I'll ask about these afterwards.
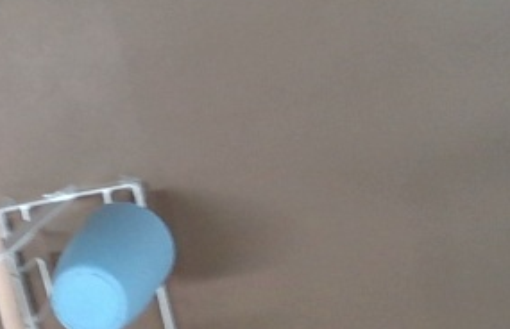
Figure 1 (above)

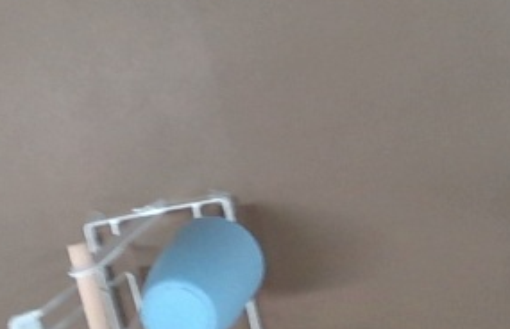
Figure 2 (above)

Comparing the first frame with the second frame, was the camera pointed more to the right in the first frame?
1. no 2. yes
2
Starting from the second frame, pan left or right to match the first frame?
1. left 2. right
2
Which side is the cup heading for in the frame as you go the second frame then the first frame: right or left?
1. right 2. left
2
